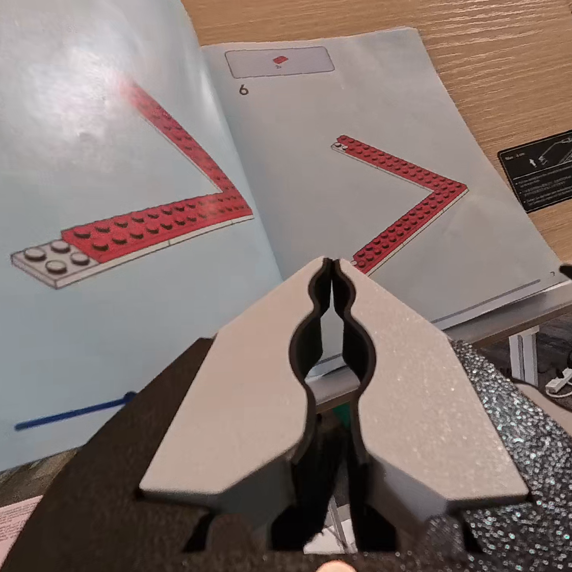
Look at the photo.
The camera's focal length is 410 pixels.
Operator: camera to the surface at x=79, y=440 distance pls
(in centimeters) Leave out the unit.
Robot: 8.6
Operator: For this image, is the camera closer to the surface at x=165, y=9 or not, when compared with the surface at x=144, y=260? True or false?
Robot: false
Operator: please estimate depth for the surface at x=136, y=293
(in centimeters) Leave out the unit.
Robot: 10.3
Operator: Identify the one closer to the camera: the surface at x=412, y=2 or the surface at x=218, y=361.
Robot: surface at x=218, y=361
Operator: Find the distance between the surface at x=26, y=132 and the camera. (in centimeters) Leave out the unit.
Robot: 10.3
Operator: I'd like to know the distance between the surface at x=218, y=361 and the surface at x=26, y=132. (in centimeters) Leave out the unit.
Robot: 6.9
Operator: What distance is there between the surface at x=165, y=9 and the surface at x=412, y=2? (in centimeters) Leave out the unit.
Robot: 15.3
